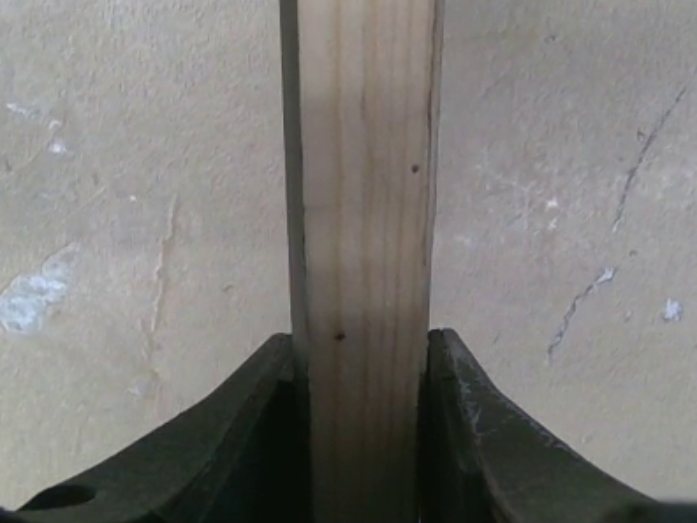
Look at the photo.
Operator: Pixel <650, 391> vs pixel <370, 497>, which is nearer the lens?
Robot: pixel <370, 497>
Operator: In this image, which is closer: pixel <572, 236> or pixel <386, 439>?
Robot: pixel <386, 439>
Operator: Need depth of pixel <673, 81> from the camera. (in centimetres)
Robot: 15.9
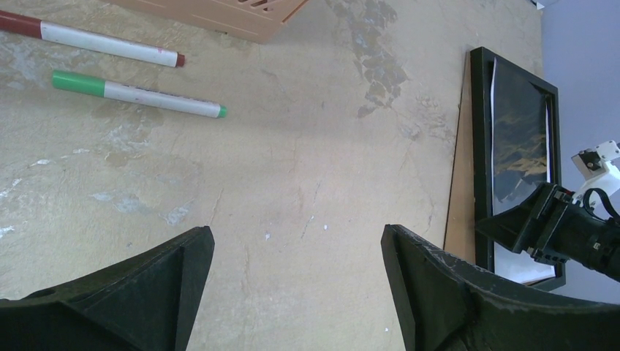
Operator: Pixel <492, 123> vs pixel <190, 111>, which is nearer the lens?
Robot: pixel <190, 111>
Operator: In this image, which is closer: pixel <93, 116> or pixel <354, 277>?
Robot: pixel <93, 116>
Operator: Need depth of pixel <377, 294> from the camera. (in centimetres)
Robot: 39.0
